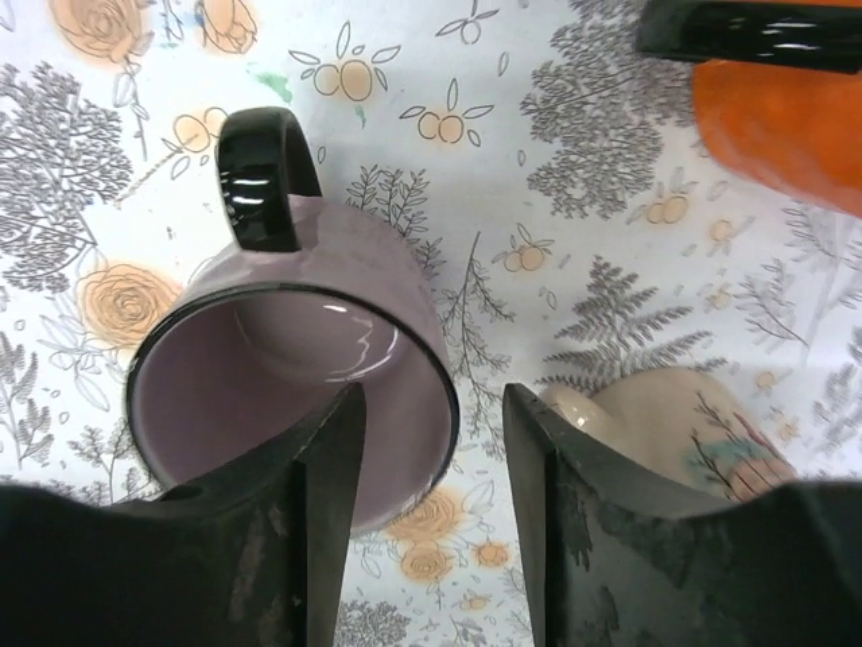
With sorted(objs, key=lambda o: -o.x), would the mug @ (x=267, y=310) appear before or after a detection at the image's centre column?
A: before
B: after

B

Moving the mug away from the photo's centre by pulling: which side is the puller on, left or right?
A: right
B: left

B

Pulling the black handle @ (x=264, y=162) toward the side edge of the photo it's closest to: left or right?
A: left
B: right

A

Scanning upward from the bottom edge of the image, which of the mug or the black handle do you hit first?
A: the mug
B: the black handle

A

